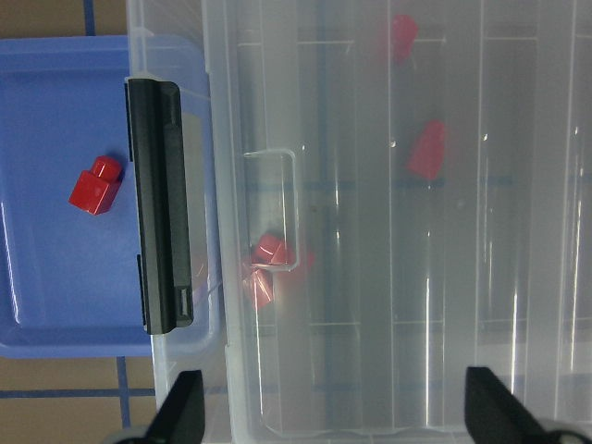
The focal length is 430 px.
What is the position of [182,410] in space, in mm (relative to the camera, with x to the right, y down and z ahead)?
(-33, 53, 121)

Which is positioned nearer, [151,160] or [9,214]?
[151,160]

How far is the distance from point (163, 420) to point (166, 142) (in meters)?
0.218

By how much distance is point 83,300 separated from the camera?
0.483m

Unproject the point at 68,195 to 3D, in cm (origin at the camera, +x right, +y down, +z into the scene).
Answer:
(-25.0, -3.1, 46.6)

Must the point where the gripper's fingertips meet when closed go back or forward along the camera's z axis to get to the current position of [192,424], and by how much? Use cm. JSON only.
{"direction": "back", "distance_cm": 2.7}

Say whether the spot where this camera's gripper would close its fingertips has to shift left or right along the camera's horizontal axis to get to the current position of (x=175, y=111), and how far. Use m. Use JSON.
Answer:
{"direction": "left", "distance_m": 0.097}

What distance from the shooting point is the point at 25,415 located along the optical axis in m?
0.505

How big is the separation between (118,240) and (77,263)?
0.055 m

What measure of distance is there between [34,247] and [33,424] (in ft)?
0.706

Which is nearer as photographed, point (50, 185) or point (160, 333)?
point (160, 333)

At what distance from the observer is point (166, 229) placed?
0.302 meters

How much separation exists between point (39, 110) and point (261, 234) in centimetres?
26.8

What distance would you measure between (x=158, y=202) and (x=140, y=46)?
103 mm

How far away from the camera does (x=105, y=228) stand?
47.1 centimetres

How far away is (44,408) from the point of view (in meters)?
0.503

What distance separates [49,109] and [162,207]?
254 millimetres

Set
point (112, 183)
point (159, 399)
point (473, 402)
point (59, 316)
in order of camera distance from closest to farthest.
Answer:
point (473, 402) → point (159, 399) → point (112, 183) → point (59, 316)

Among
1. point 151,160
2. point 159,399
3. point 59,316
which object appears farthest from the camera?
point 59,316

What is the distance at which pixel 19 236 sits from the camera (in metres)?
0.473

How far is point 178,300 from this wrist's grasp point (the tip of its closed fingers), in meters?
0.182

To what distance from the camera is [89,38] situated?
16.45 inches

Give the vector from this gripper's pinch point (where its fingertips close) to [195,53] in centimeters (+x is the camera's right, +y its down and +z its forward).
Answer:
(-10.6, -21.3, 23.1)

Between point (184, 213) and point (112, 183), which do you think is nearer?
point (184, 213)

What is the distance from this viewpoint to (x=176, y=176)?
30.0 centimetres

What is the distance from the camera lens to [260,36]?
0.438 meters

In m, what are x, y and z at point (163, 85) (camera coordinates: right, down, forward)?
(-0.091, -0.093, 0.290)
